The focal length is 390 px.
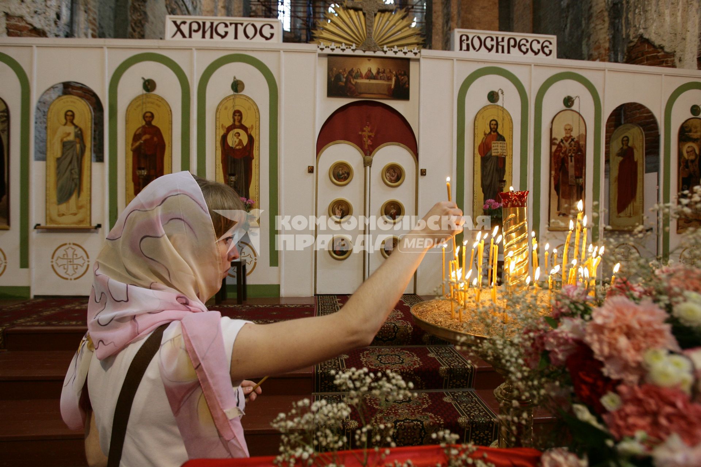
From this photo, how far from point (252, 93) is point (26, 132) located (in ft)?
11.9

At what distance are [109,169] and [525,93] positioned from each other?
279 inches

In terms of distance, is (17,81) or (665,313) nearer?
(665,313)

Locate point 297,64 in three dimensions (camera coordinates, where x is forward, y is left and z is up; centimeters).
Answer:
(650, 87, 280)

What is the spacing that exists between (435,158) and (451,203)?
572cm

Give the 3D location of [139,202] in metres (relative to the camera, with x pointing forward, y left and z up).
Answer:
(1.14, 0.61, 0.09)

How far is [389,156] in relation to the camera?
6.83m

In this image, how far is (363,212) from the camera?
680 cm

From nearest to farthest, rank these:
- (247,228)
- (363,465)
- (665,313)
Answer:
(665,313), (363,465), (247,228)

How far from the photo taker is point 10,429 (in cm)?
302

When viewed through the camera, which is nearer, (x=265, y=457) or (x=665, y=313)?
(x=665, y=313)

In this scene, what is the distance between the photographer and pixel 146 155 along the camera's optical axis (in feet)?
20.9

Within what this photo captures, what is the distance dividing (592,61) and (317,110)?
5311 mm

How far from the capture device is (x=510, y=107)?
683 centimetres

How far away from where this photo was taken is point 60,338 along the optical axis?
4.38 meters

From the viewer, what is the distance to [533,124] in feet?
22.5

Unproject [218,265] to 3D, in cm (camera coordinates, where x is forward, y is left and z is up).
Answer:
(121, 40, -10)

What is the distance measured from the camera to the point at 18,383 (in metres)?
3.57

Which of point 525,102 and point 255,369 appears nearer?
point 255,369

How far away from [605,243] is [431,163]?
18.6ft

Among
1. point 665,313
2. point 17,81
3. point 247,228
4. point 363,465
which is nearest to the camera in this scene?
point 665,313

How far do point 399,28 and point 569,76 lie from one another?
3.07m

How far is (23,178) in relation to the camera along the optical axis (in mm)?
6270
